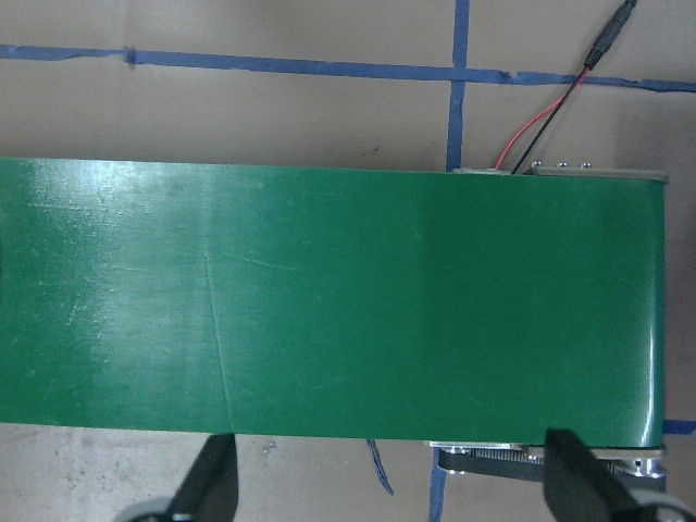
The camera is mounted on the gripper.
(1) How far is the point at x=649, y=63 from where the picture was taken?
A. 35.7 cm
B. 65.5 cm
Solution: A
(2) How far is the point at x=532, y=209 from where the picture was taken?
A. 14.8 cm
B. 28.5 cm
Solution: B
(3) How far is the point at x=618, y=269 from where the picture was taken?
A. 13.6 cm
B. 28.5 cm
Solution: B
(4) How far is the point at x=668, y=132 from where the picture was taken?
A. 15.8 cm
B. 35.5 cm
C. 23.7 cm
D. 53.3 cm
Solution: B
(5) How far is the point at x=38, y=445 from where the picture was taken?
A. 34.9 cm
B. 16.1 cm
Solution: A
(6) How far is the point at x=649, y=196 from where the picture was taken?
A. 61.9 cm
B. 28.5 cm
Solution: B
